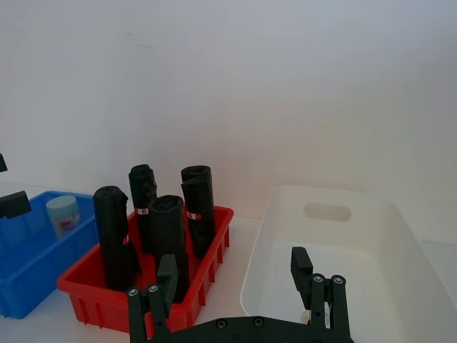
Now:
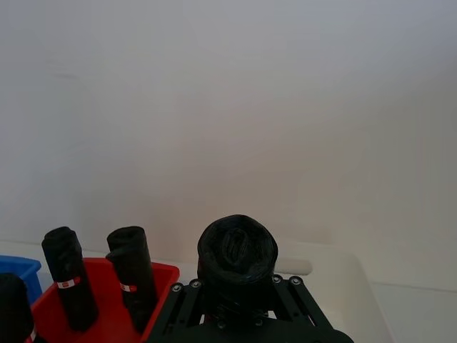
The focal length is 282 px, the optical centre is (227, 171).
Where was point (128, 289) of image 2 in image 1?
[194, 217]
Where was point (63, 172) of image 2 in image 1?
[134, 131]
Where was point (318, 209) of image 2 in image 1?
[358, 167]
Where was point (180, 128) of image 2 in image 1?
[238, 92]
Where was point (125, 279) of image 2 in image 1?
[192, 208]
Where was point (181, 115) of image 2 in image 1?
[241, 80]
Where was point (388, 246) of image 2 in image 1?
[422, 205]
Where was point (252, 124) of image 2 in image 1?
[302, 88]
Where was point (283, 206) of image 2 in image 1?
[325, 163]
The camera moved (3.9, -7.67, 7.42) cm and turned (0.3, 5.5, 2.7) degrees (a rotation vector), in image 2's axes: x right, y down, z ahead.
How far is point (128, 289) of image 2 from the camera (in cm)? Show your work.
Match in image 1: (194, 217)
Lens distortion: small
Corrected for the turn = (194, 217) rotated by (-0.3, -5.5, -2.7) degrees = (168, 221)
Disparity in y = 221 − 289 = -68 px
Pixels from centre = 221 − 171 = 50 px
Depth = (focal length × move down − pixels from centre × move ahead) / disparity = (282 × (-7.67) − 50 × 7.42) / (-68) = (-2162.94 − 371) / (-68) = -2533.94 / (-68) = 37.3 cm
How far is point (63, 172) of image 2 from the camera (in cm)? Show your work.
Match in image 1: (134, 131)
Lens distortion: small
Corrected for the turn = (134, 131) rotated by (-0.3, -5.5, -2.7) degrees = (101, 136)
Disparity in x = 101 − 63 = 38 px
Pixels from centre = 101 − 227 = -126 px
Depth = (focal length × move right − pixels from centre × move ahead) / disparity = (282 × 3.9 − (-126) × 7.42) / 38 = (1099.8 − (-934.92)) / 38 = 2034.72 / 38 = 53.5 cm
